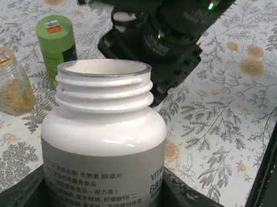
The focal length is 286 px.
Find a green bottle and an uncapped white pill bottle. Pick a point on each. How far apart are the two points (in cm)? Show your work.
Green bottle: at (57, 36), depth ≈ 36.8 cm
Uncapped white pill bottle: at (103, 153), depth ≈ 9.2 cm
Difference across the image ≈ 14.8 cm
Depth difference = 36.8 − 9.2 = 27.6 cm
Distance = √(difference across the image² + depth difference²) = √(14.8² + 27.6²) = 31.3 cm
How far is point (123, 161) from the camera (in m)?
0.094
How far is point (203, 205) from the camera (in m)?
0.090
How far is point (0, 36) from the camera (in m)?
0.530
